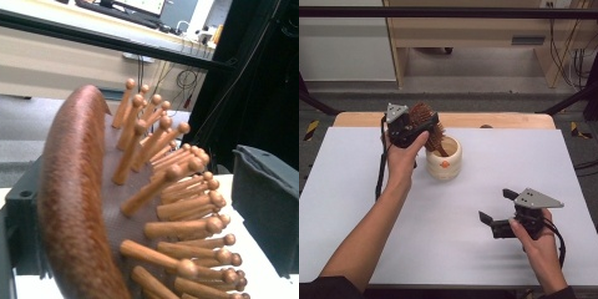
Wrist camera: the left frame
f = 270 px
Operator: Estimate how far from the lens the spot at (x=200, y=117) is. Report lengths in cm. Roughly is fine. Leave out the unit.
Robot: 142
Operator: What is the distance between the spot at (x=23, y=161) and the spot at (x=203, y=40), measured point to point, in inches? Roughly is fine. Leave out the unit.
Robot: 46
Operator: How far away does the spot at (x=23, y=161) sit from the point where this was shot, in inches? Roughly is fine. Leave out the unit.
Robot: 52
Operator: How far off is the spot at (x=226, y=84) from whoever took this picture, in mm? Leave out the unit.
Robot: 1312
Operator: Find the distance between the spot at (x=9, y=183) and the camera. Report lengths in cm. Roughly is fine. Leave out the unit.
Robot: 117
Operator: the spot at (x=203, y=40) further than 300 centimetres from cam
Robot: No
